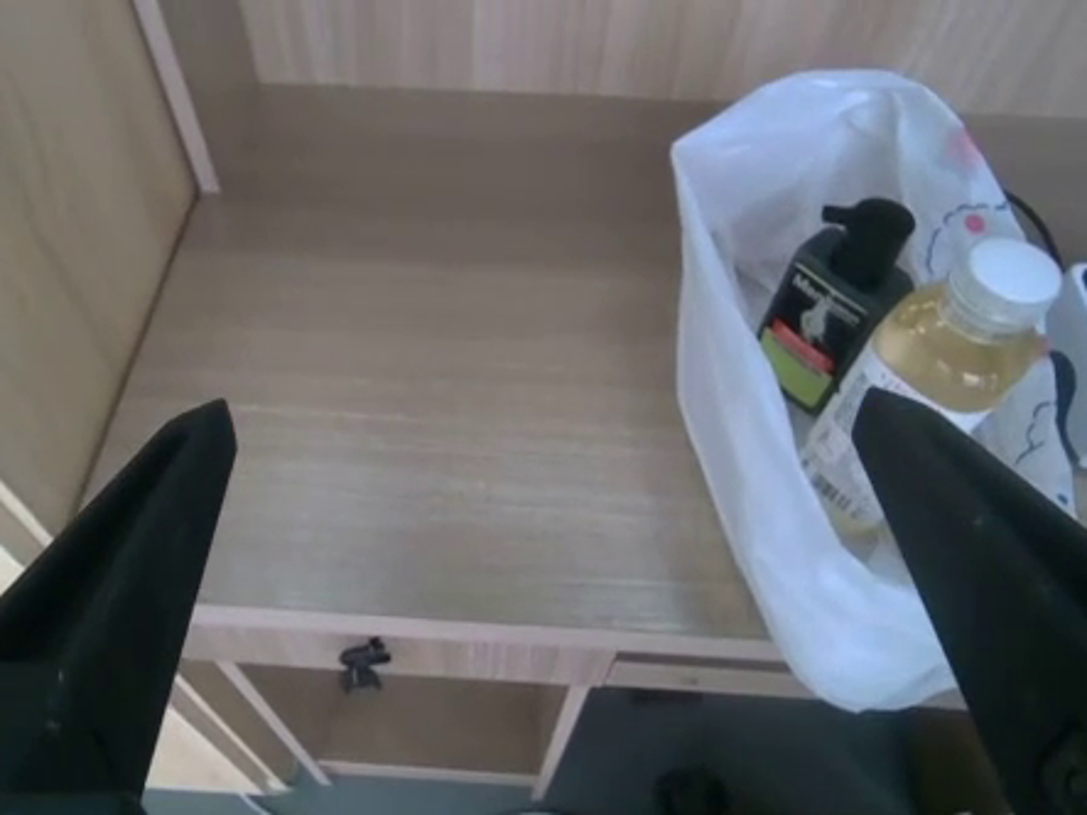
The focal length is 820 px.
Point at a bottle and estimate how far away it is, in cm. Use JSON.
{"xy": [953, 347], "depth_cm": 34.6}
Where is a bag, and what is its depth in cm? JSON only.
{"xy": [840, 136], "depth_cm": 49.2}
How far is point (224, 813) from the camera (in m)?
1.033
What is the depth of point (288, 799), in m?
1.042
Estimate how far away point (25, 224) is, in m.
0.404
